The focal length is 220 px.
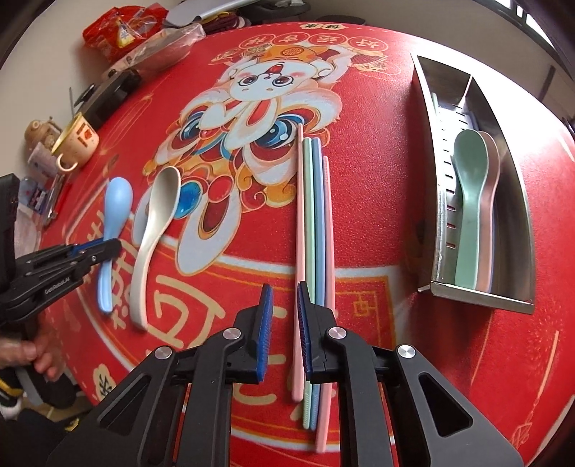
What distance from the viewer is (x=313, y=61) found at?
24.0 centimetres

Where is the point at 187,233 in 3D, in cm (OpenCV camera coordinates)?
(-8.1, -0.5, 17.7)

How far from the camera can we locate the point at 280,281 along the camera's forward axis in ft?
0.485

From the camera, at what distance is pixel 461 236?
11.8 cm

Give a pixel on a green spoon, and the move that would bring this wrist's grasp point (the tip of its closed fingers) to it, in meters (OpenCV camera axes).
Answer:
[469,201], offset (0.138, -0.064, -0.008)

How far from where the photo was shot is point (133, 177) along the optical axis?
0.736 feet

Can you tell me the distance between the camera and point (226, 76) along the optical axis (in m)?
0.265

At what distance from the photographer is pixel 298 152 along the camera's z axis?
182 mm

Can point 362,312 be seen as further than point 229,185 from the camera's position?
No

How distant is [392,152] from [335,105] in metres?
0.082

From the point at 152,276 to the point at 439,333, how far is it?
0.231 meters

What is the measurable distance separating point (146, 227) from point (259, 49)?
1.159ft

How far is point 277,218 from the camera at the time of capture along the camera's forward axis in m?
0.164

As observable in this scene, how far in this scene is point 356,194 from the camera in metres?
0.159

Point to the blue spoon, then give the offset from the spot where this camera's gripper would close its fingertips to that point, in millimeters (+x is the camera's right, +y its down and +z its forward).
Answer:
(116, 201), offset (-171, -75, 49)

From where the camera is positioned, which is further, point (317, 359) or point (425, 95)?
point (425, 95)

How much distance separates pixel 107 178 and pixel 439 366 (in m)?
0.428

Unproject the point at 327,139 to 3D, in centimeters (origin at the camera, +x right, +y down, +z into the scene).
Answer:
(3.9, -8.9, 18.2)

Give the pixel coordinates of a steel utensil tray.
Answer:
(517, 201)
